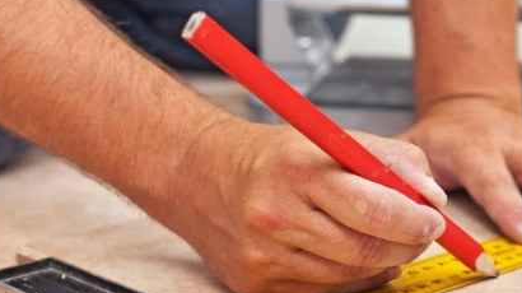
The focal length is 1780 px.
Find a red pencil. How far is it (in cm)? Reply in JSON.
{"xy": [318, 126], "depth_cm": 81.7}
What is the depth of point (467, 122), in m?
1.077
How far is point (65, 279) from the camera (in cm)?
90.2
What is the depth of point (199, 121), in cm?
89.4
